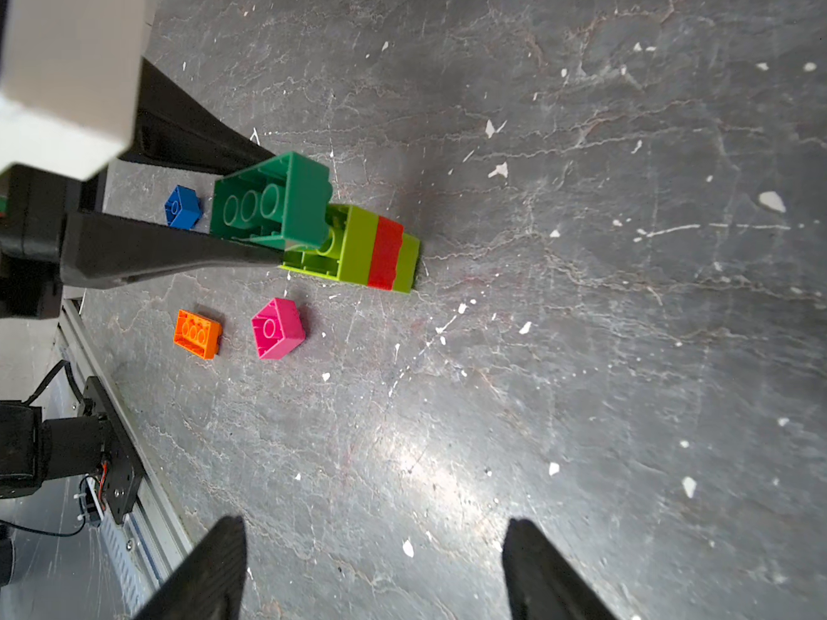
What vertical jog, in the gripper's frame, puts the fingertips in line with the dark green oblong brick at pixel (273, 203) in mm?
up 43

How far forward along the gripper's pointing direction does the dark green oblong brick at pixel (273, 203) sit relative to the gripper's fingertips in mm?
105

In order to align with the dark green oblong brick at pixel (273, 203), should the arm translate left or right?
left

